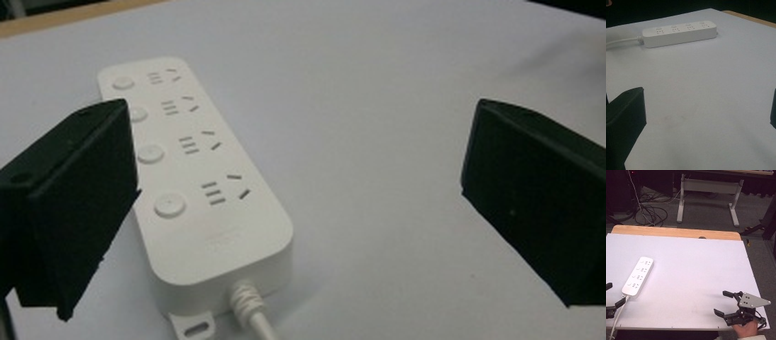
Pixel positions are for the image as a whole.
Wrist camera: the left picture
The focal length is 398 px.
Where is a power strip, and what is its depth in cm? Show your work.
Position in the image: (189, 172)
Edges: (135, 212), (263, 177)
Size in the image = sqrt((263 - 135)^2 + (212 - 177)^2) = 133 px
Real size ≈ 6.6 cm
Depth = focal length * real size / size in the image = 398 * 6.6 / 133 = 19.8 cm
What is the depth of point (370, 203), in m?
0.24
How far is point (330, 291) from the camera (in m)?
0.19
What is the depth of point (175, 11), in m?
0.49
